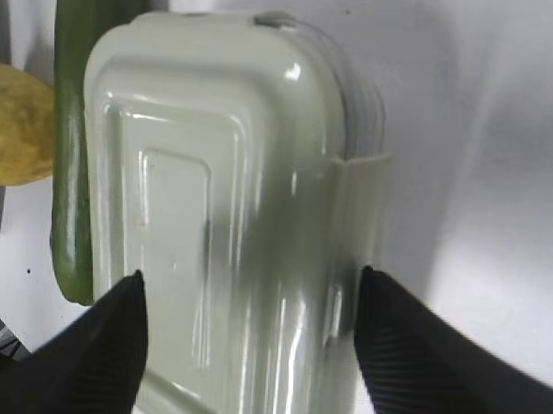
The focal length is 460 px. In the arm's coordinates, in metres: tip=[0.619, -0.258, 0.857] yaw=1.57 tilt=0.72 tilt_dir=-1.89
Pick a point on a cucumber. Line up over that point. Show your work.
Cucumber: pixel (82, 21)
Going straight down, the gripper lands at: (254, 301)
Offset right in the picture ≈ -0.106 m
Offset up in the picture ≈ 0.084 m
Picture right, in the arm's axes = (cos(yaw), sin(yaw)) = (cos(1.57), sin(1.57)) = (0.001, 1.000)
Picture up, in the arm's axes = (-sin(yaw), cos(yaw)) = (-1.000, 0.001)
Move = offset right * picture right + offset up * picture up = -0.106 * (0.001, 1.000) + 0.084 * (-1.000, 0.001) = (-0.084, -0.106) m
New position = tip + move = (0.619, -0.258) + (-0.084, -0.106) = (0.535, -0.364) m
Length of the move = sqrt((-0.084)^2 + (-0.106)^2) = 0.135 m
Lined up before the move (within 0.02 m)? 0.135 >= 0.02, so no
